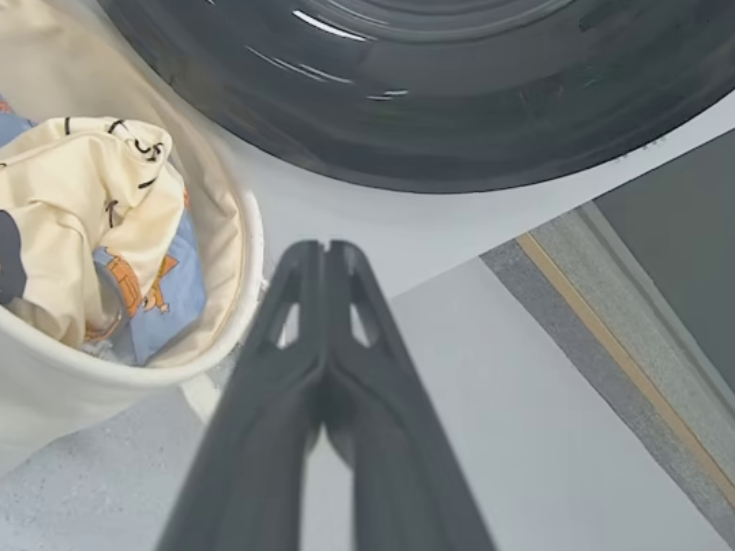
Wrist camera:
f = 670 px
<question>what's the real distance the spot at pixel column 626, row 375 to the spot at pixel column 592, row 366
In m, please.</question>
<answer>0.08</answer>
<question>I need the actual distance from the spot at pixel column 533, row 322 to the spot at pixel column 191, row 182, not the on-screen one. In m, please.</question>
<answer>1.10</answer>
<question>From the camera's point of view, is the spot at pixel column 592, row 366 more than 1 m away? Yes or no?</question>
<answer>yes</answer>
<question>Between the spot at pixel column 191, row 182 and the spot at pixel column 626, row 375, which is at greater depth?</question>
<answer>spot at pixel column 626, row 375</answer>
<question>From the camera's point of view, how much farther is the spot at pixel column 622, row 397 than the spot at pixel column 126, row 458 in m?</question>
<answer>1.02</answer>
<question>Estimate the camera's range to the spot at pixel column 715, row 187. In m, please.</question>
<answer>1.57</answer>
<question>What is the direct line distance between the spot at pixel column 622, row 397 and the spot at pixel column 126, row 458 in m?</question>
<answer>1.31</answer>
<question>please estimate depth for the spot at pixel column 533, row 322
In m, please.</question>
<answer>1.49</answer>
